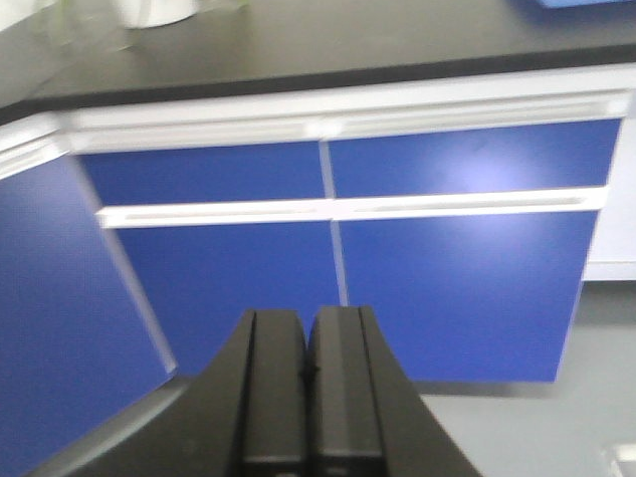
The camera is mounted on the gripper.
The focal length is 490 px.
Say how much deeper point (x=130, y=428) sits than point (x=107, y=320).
228mm.
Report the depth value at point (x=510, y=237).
777mm.
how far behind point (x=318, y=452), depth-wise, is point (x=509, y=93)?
543mm.
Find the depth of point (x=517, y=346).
946mm.
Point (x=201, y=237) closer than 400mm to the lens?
Nope.
